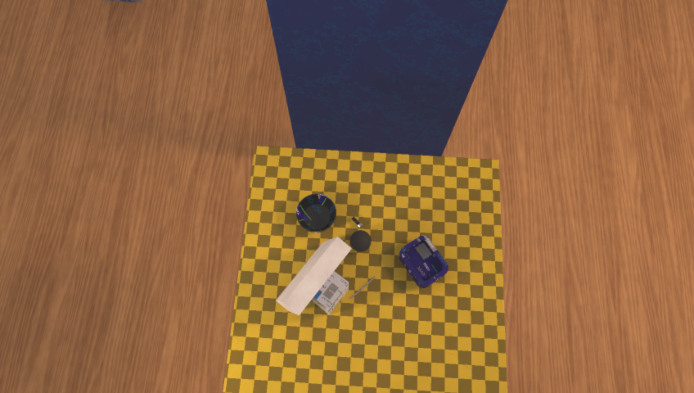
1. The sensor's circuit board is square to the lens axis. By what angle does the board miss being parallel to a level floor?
Around 20°
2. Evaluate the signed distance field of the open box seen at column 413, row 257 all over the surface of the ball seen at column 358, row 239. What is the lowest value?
Around 2.3 inches
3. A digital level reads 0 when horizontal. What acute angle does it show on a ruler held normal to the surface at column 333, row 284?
Around 90°
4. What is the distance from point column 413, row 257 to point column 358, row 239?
Around 4.7 inches
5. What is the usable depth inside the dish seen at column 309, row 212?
Around 1.1 inches
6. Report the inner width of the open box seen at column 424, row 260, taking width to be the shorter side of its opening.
Around 2.0 inches
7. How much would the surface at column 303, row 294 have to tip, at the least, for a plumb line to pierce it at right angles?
Around 16°
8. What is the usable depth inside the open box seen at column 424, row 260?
Around 0.8 inches
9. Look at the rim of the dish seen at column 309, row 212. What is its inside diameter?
Around 3.0 inches
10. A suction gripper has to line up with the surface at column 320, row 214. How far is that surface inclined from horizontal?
Around 0°
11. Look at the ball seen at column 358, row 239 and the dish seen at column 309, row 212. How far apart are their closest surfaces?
Around 1.7 inches
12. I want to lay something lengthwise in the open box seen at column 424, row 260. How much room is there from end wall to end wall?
Around 2.8 inches
